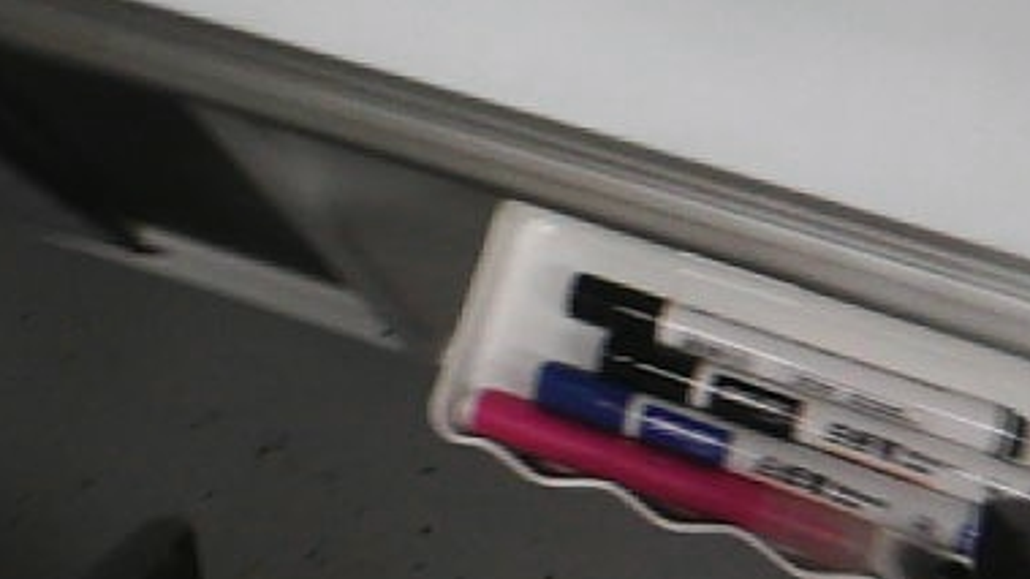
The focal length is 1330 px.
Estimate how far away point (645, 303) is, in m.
0.418
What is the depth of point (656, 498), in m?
0.403
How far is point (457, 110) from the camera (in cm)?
27.7
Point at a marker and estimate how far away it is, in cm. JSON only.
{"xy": [813, 373], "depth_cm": 40.5}
